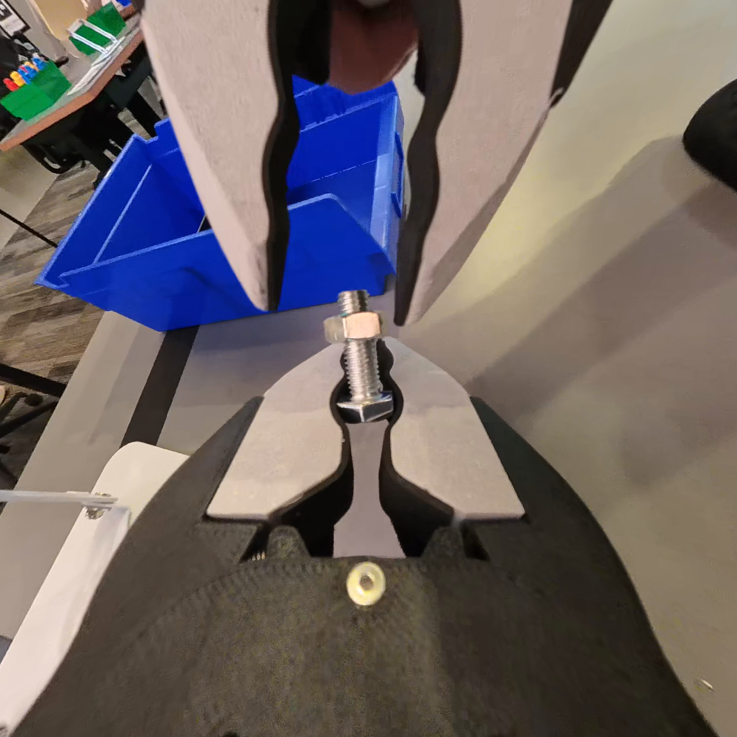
### Which lies at a shorter distance from the camera: the point at [222, 334] or the point at [191, 201]?
That would be the point at [222, 334].

### Could you estimate how much farther the point at [450, 367] is from the camera than the point at [375, 78]?
Roughly 11 centimeters farther from the camera.

### From this vantage point, how far off is the point at [607, 247]?
Estimated at 21 centimeters.

